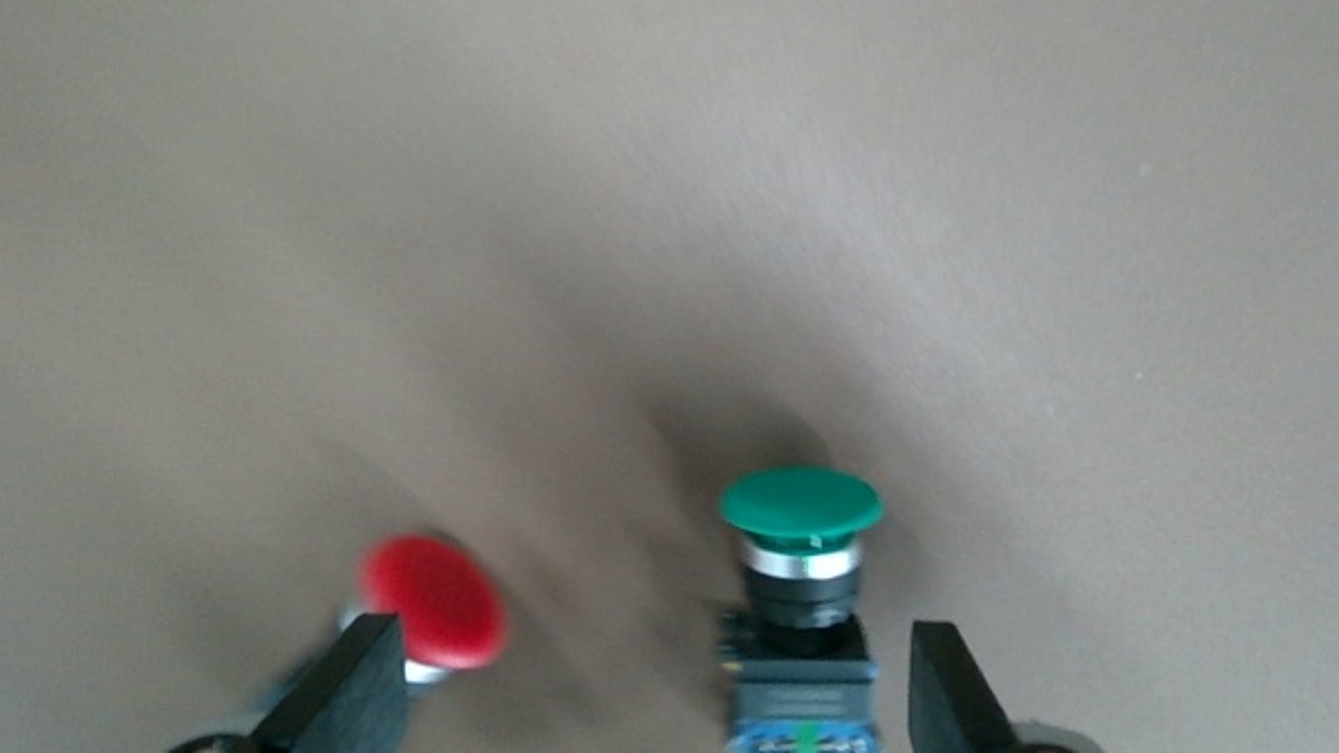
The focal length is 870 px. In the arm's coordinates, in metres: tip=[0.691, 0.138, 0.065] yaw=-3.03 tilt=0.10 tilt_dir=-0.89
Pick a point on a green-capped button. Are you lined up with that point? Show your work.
Green-capped button: pixel (798, 512)
Where the gripper would land: (691, 544)
Offset right in the picture ≈ 0.027 m
Offset up in the picture ≈ 0.016 m
Picture right, in the arm's axes = (cos(yaw), sin(yaw)) = (cos(-3.03), sin(-3.03)) = (-0.994, -0.111)
Picture up, in the arm's axes = (-sin(yaw), cos(yaw)) = (0.111, -0.994)
Move = offset right × picture right + offset up × picture up = 0.027 × (-0.994, -0.111) + 0.016 × (0.111, -0.994) = (-0.025, -0.019) m
Target = tip + move = (0.691, 0.138) + (-0.025, -0.019) = (0.666, 0.119) m
Length of the move = √((-0.025)² + (-0.019)²) = 0.031 m
Lined up (within 0.02 m)? 0.031 ≥ 0.02, so no
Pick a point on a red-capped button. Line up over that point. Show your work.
Red-capped button: pixel (419, 579)
Where the gripper would land: (691, 544)
Offset right in the picture ≈ -0.065 m
Offset up in the picture ≈ -0.002 m
Picture right, in the arm's axes = (cos(yaw), sin(yaw)) = (cos(-3.03), sin(-3.03)) = (-0.994, -0.111)
Picture up, in the arm's axes = (-sin(yaw), cos(yaw)) = (0.111, -0.994)
Move = offset right × picture right + offset up × picture up = -0.065 × (-0.994, -0.111) + (-0.002) × (0.111, -0.994) = (0.064, 0.009) m
Target = tip + move = (0.691, 0.138) + (0.064, 0.009) = (0.755, 0.147) m
Length of the move = √(0.064² + 0.009²) = 0.065 m
Already lined up (within 0.02 m)? 0.065 ≥ 0.02, so no
